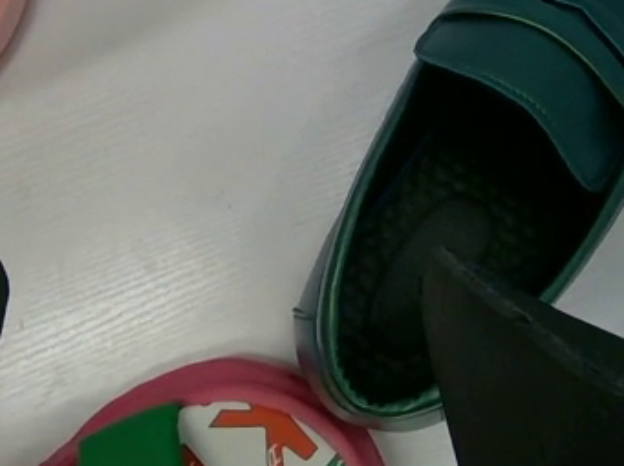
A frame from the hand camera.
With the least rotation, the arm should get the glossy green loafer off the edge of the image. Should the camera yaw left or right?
left
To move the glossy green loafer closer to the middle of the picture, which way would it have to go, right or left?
left
